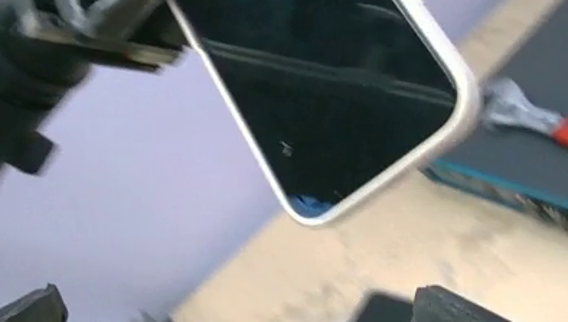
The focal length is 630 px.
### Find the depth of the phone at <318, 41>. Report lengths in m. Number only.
0.200

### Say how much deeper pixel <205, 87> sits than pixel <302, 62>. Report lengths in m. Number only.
0.592

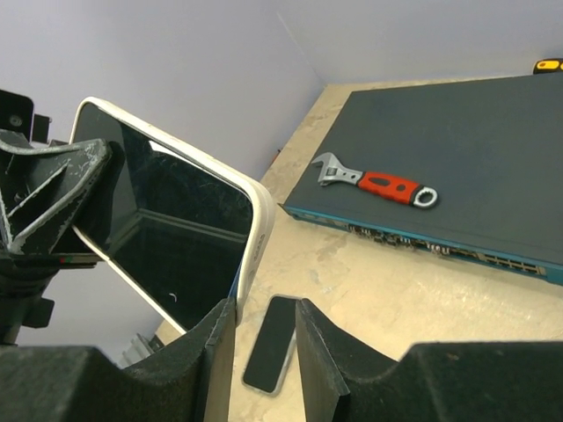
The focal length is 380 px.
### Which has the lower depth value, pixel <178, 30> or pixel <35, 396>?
pixel <35, 396>

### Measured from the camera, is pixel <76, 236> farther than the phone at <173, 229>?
Yes.

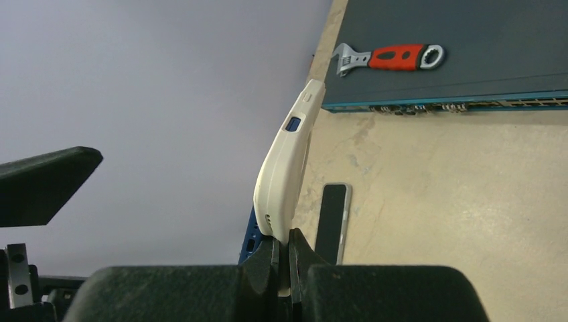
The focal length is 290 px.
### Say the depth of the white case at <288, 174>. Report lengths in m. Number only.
0.111

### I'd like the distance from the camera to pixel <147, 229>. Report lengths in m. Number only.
0.708

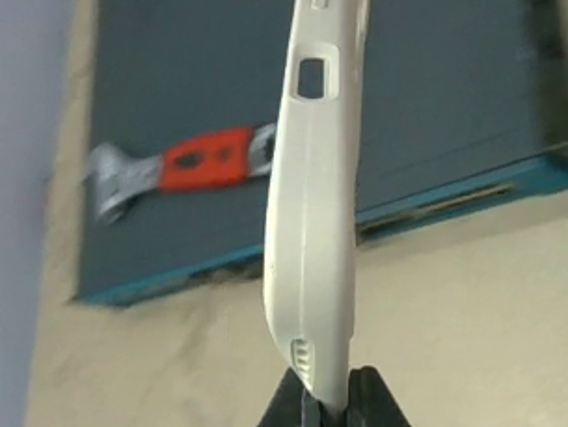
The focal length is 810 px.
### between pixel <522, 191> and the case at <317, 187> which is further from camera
pixel <522, 191>

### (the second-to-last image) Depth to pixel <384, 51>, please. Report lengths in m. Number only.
0.443

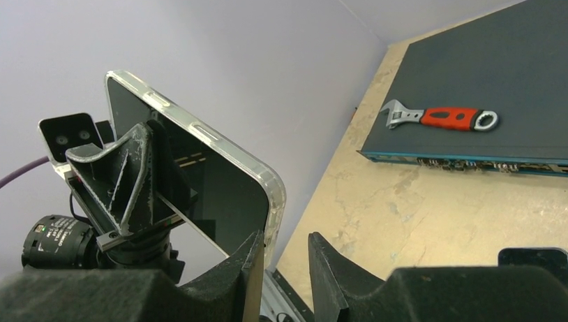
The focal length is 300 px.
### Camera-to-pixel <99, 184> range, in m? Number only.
0.236

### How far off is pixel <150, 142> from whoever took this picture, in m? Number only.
0.182

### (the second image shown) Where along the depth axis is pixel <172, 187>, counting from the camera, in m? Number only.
0.167

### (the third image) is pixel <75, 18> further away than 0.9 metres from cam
No.

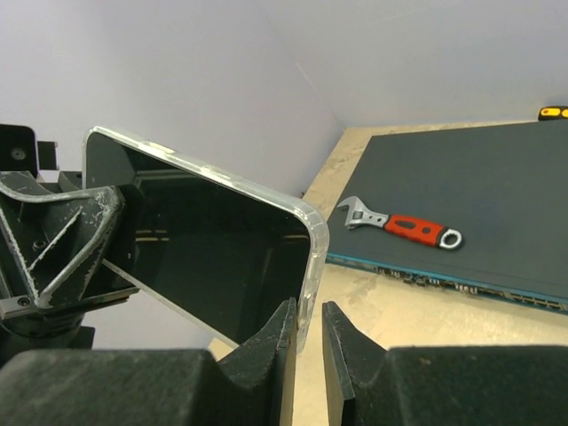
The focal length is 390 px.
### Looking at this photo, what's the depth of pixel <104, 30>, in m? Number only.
0.659

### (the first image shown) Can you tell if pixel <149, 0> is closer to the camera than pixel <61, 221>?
Yes.

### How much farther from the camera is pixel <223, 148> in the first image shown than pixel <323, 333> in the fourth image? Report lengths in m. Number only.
0.718

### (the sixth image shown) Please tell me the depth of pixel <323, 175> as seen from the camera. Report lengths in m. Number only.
0.925

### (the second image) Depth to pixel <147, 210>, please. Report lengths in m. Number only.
0.178

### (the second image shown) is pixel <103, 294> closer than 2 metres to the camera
Yes.

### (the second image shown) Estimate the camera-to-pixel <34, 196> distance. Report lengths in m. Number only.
0.211

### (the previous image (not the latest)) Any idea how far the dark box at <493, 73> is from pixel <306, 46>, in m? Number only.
0.459

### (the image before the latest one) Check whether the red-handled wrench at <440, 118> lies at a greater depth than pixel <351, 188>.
No.

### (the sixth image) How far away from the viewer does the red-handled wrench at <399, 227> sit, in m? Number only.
0.603

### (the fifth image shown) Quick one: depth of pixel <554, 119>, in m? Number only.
0.359

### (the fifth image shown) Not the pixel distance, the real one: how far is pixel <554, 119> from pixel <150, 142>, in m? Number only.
0.449

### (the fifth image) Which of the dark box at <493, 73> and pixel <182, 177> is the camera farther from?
dark box at <493, 73>

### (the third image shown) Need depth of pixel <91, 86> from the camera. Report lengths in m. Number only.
0.598

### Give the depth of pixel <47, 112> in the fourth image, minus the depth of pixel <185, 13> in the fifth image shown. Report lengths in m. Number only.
0.216

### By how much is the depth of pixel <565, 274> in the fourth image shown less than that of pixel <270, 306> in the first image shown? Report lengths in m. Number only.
0.356

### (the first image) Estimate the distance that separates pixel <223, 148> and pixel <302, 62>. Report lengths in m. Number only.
0.632

